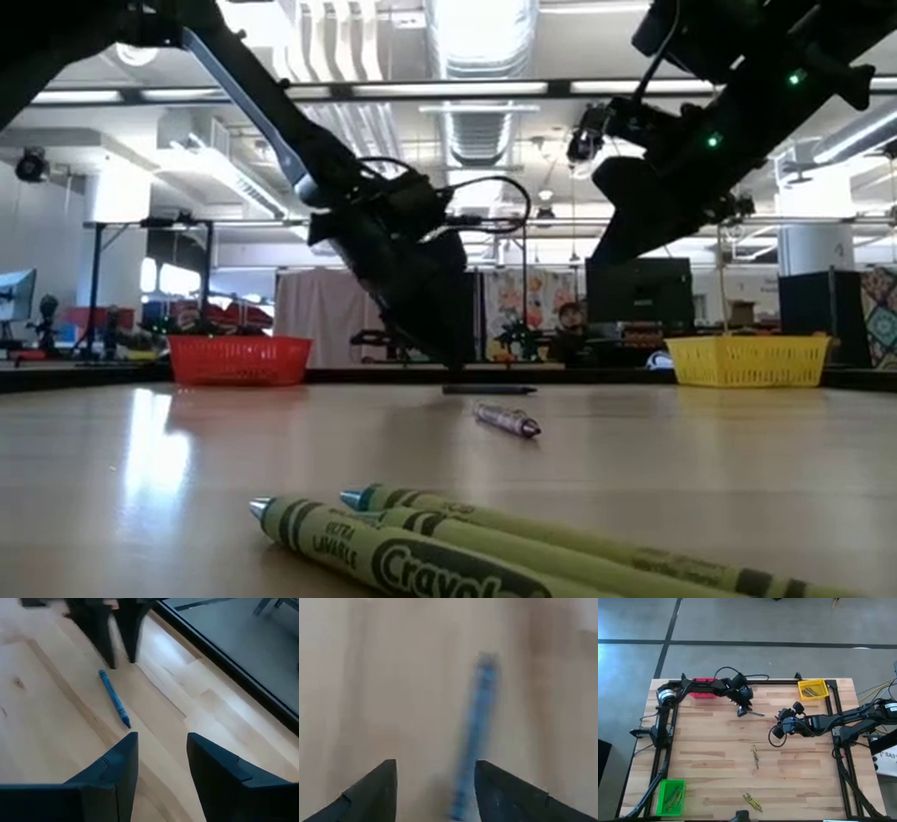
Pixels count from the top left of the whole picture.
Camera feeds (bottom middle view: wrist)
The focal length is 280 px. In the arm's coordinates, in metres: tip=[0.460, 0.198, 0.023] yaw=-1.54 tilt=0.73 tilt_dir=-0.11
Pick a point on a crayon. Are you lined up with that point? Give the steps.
Crayon: pixel (473, 738)
Where the gripper would land if it went straight down: (427, 782)
Error right in the picture ≈ 0.024 m
Error up in the picture ≈ 0.022 m
Picture right, in the arm's axes = (cos(yaw), sin(yaw)) = (cos(-1.54), sin(-1.54)) = (0.031, -1.000)
Picture up, in the arm's axes = (-sin(yaw), cos(yaw)) = (1.000, 0.031)
Move = error right × picture right + error up × picture up = 0.024 × (0.031, -1.000) + 0.022 × (1.000, 0.031) = (0.023, -0.023) m
Target = tip + move = (0.460, 0.198) + (0.023, -0.023) = (0.483, 0.175) m
Distance to move = √(0.023² + (-0.023)²) = 0.033 m
Lined up (within 0.02 m)? 0.033 ≥ 0.02, so no
